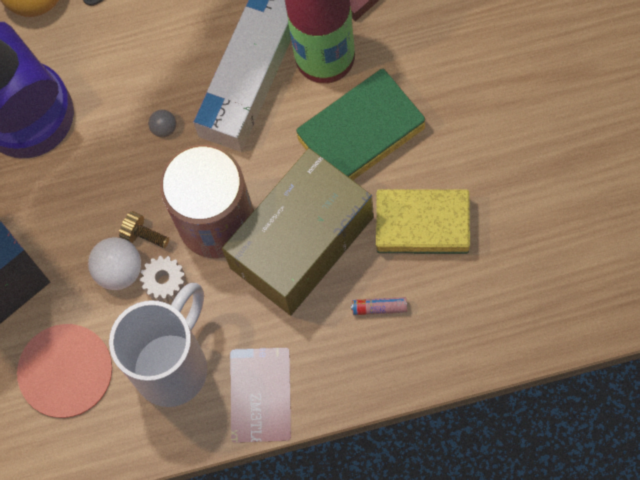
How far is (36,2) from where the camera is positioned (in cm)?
147.0

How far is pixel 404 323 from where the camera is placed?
1393 millimetres

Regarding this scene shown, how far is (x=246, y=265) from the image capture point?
135.2 cm

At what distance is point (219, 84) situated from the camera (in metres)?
1.436

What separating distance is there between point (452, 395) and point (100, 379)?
322mm

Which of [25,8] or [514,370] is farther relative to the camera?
[25,8]

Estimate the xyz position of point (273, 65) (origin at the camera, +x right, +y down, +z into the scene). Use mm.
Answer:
(-45, -168, 1455)

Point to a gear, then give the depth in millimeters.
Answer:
[160,271], 1408 millimeters

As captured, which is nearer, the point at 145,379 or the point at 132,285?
the point at 145,379

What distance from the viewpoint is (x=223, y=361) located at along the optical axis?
54.83 inches

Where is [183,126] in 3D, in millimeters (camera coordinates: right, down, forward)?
(-132, -110, 1467)

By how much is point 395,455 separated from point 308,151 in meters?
0.798

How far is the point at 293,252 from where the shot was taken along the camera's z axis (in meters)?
1.353

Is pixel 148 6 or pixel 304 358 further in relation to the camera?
pixel 148 6

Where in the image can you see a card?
[260,395]

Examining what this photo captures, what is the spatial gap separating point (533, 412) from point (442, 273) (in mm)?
730

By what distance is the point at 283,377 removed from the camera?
4.539 ft

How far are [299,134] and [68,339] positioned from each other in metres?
0.288

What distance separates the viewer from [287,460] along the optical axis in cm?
208.3
